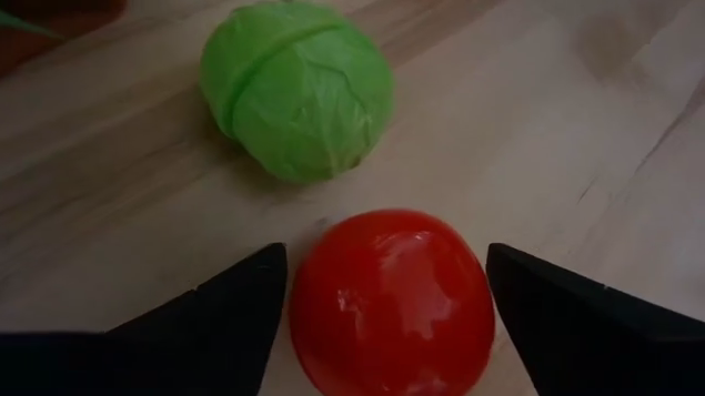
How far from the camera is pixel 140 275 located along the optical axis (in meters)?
0.099

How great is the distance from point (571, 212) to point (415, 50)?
0.103m

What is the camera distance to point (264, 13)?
0.087 meters

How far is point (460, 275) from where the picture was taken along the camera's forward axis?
0.291 ft

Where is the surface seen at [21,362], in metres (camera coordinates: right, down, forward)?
(-0.033, 0.016, 0.036)

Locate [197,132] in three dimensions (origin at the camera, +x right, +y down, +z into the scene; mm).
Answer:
(-48, -20, 112)

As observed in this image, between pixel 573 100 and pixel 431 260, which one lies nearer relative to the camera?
pixel 431 260

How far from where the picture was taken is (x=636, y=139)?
0.195 meters

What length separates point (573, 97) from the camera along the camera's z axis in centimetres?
18.2

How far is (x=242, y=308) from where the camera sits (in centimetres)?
7.5

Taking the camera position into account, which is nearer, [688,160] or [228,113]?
[228,113]

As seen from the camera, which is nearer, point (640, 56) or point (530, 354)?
point (530, 354)

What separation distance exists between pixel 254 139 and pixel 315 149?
0.054 feet

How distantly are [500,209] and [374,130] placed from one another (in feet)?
0.257

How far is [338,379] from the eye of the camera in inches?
3.17

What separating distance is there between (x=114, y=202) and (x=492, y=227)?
13.3 cm

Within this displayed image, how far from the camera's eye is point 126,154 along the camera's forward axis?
10.4cm

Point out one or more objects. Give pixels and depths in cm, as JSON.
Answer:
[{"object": "green toy cabbage", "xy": [298, 88], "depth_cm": 8.9}, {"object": "red toy fruit", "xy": [393, 300], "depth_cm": 8.1}]
